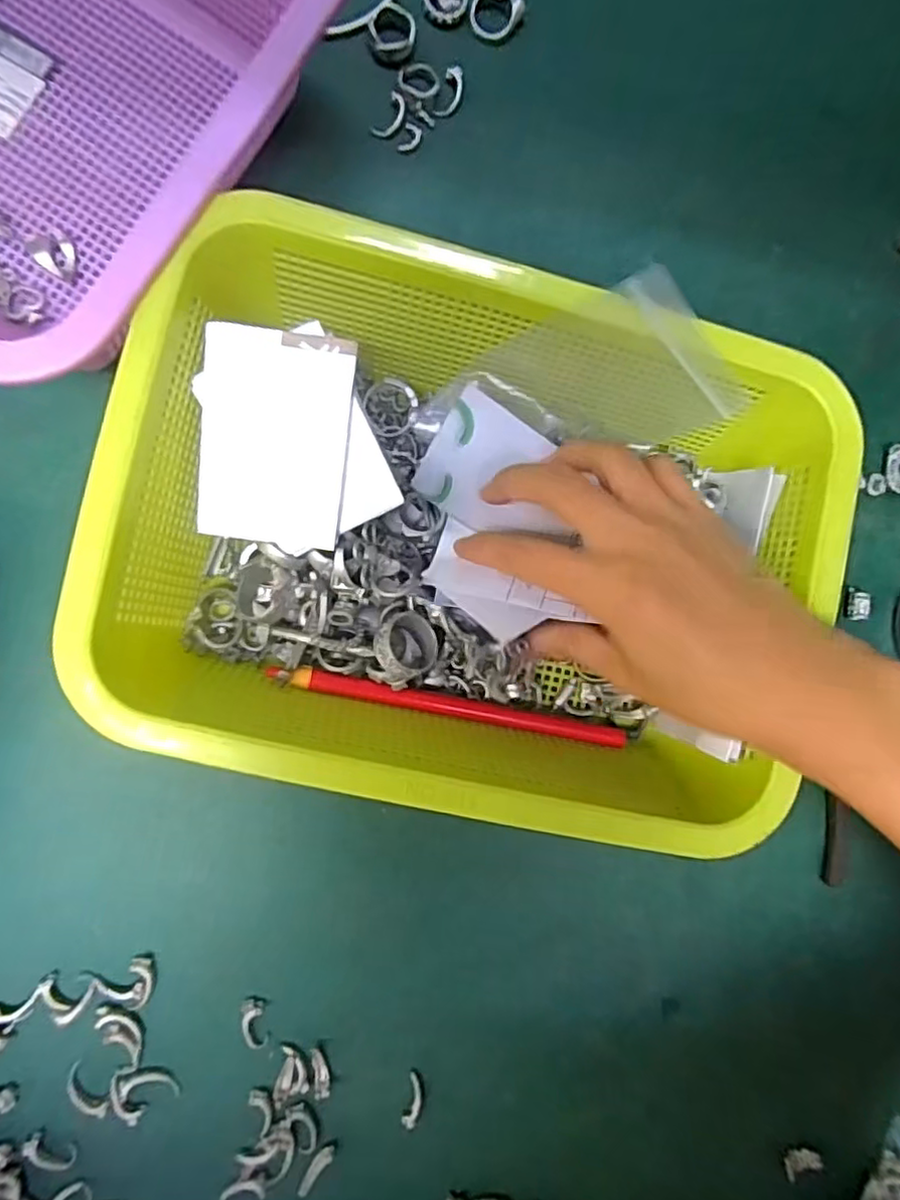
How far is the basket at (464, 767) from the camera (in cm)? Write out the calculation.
Endpoints: (96, 441), (836, 615)
Physical size ~ 30.9 cm
Apparent size = sqrt((836 - 96)**2 + (615 - 441)**2) = 760 px
Focal length ~ 650 px
Distance from the camera = focal length * physical size / apparent size = 650 * 30.9 / 760 = 26.4 cm
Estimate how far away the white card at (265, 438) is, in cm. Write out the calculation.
Endpoints: (280, 330), (280, 549)
Physical size ~ 8.3 cm
Apparent size = 549 - 330 = 219 px
Distance from the camera = focal length * physical size / apparent size = 650 * 8.3 / 219 = 24.6 cm
